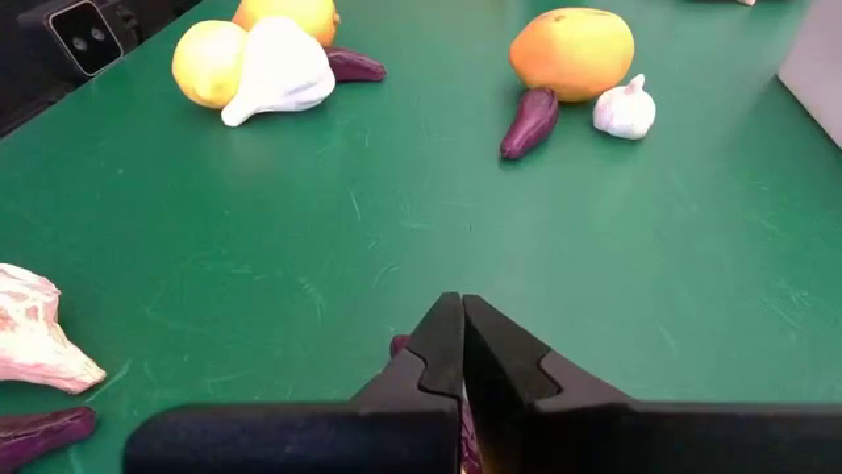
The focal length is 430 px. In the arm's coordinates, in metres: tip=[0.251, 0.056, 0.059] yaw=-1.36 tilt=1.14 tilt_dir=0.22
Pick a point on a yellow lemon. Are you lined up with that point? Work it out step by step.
Yellow lemon: pixel (212, 44)
Spot straight below the gripper: (457, 411)
Gap right in the picture ≈ -0.138 m
Gap up in the picture ≈ 0.203 m
Picture right, in the arm's axes = (cos(yaw), sin(yaw)) = (cos(-1.36), sin(-1.36)) = (0.209, -0.978)
Picture up, in the arm's axes = (-sin(yaw), cos(yaw)) = (0.978, 0.209)
Move = gap right × picture right + gap up × picture up = -0.138 × (0.209, -0.978) + 0.203 × (0.978, 0.209) = (0.170, 0.177) m
New position = tip + move = (0.251, 0.056) + (0.170, 0.177) = (0.421, 0.233) m
Length of the move = √(0.170² + 0.177²) = 0.245 m
Lined up (within 0.02 m)? 0.245 ≥ 0.02, so no
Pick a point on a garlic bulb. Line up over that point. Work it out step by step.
Garlic bulb: pixel (624, 111)
Spot straight below the gripper: (457, 411)
Gap right in the picture ≈ 0.108 m
Gap up in the picture ≈ 0.166 m
Picture right, in the arm's axes = (cos(yaw), sin(yaw)) = (cos(-1.36), sin(-1.36)) = (0.209, -0.978)
Picture up, in the arm's axes = (-sin(yaw), cos(yaw)) = (0.978, 0.209)
Move = gap right × picture right + gap up × picture up = 0.108 × (0.209, -0.978) + 0.166 × (0.978, 0.209) = (0.185, -0.071) m
New position = tip + move = (0.251, 0.056) + (0.185, -0.071) = (0.436, -0.015) m
Length of the move = √(0.185² + (-0.071)²) = 0.198 m
Lined up before moving (within 0.02 m)? 0.198 ≥ 0.02, so no
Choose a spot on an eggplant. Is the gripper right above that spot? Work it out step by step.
Eggplant: pixel (536, 116)
Spot straight below the gripper: (457, 411)
Gap right in the picture ≈ 0.056 m
Gap up in the picture ≈ 0.164 m
Picture right, in the arm's axes = (cos(yaw), sin(yaw)) = (cos(-1.36), sin(-1.36)) = (0.209, -0.978)
Picture up, in the arm's axes = (-sin(yaw), cos(yaw)) = (0.978, 0.209)
Move = gap right × picture right + gap up × picture up = 0.056 × (0.209, -0.978) + 0.164 × (0.978, 0.209) = (0.172, -0.020) m
New position = tip + move = (0.251, 0.056) + (0.172, -0.020) = (0.423, 0.036) m
Length of the move = √(0.172² + (-0.020)²) = 0.173 m
Lined up (within 0.02 m)? 0.173 ≥ 0.02, so no
